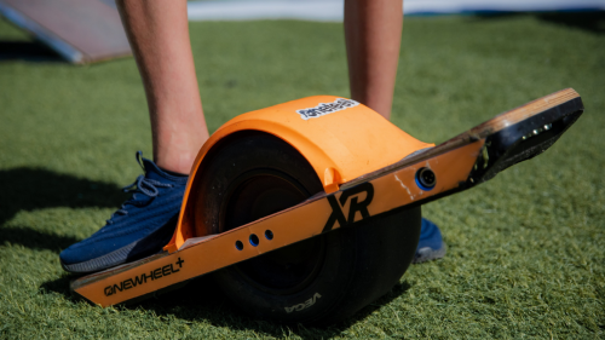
Tell me the distance between the camera and the onewheel electric skateboard. Give it in mm. Answer: 827
Tell me the distance between the camera and the orange plastic body. Give it in mm. Answer: 839
Tell me the distance between the camera and the surface at [329, 197]. Give it in mm. Answer: 821
Tell me the distance between the camera and the blue sneaker located at [132, 223]. Give it in mm. Answer: 1005
Tell me the distance between the camera and the black tire. Give it in mm. Answer: 906
